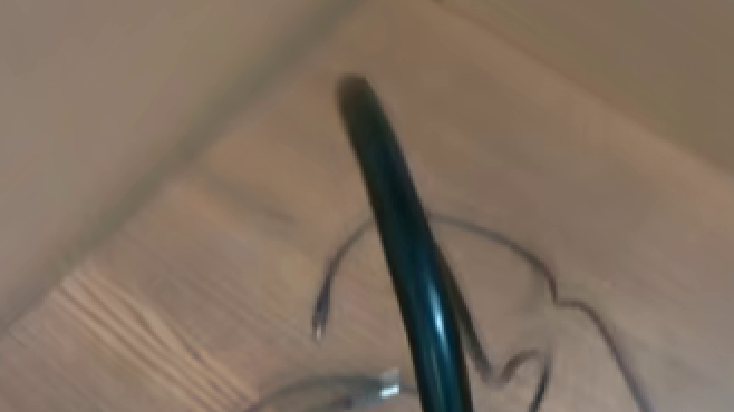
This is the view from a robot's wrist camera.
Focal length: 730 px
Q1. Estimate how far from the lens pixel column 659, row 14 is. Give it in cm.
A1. 52.8 centimetres

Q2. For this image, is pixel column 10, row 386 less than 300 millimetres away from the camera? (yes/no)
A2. No

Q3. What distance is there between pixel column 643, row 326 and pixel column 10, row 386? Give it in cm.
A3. 46.0 centimetres

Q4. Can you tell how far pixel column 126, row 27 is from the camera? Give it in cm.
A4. 52.2 centimetres

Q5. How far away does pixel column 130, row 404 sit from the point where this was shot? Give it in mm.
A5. 527 millimetres

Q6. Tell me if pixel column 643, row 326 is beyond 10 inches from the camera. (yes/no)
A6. Yes

